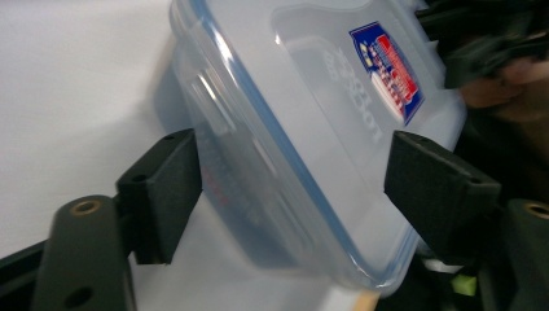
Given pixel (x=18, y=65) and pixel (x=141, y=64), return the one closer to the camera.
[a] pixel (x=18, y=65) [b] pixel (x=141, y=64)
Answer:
[a]
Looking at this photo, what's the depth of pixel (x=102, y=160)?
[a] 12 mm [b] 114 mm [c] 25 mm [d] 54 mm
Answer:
[b]
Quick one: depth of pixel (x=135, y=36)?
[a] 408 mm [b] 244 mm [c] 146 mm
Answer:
[c]
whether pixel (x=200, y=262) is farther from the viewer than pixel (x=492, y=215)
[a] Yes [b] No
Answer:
[a]
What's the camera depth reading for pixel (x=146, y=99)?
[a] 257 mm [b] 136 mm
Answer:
[b]
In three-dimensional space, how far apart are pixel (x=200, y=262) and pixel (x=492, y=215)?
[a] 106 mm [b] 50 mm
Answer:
[a]
